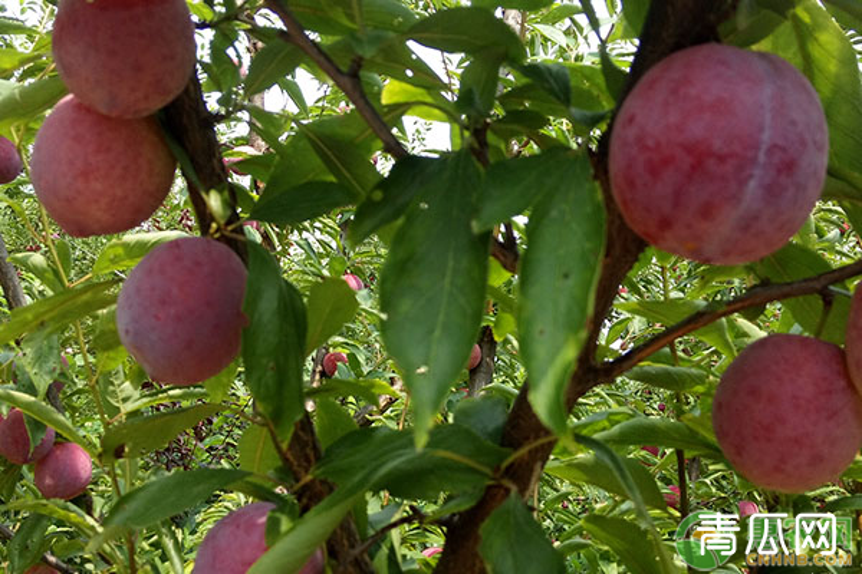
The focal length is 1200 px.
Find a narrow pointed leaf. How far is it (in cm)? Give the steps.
Position in the image: (436, 287)
Edges: (418, 439), (453, 155)
Size in the image = √((453 − 418)² + (439 − 155)²) = 286 px
Real size ≈ 7.5 cm
Depth = focal length × real size / size in the image = 1200 × 7.5 / 286 = 31.5 cm
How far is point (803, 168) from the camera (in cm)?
31.5
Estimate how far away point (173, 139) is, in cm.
39.8
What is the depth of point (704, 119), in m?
0.305
